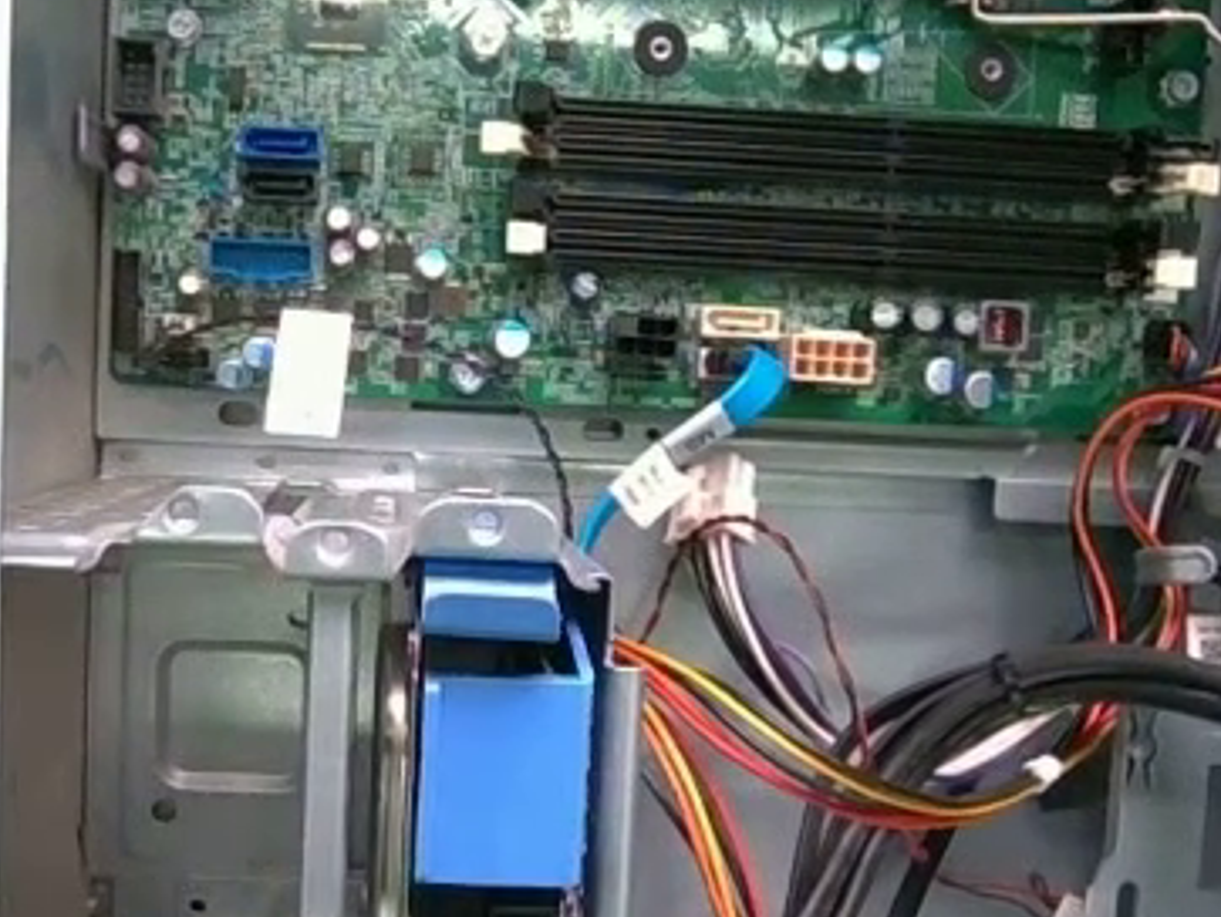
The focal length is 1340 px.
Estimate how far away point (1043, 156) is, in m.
0.294
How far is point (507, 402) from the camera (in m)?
0.302
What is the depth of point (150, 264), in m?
0.292
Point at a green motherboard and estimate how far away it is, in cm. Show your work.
Position in the image: (544, 48)
Endpoints: (124, 6), (1205, 58)
Size in pixels = √((1205 - 124)² + (58 - 6)²) = 1082 px
Real size ≈ 24.1 cm
Depth = focal length × real size / size in pixels = 1340 × 24.1 / 1082 = 29.8 cm
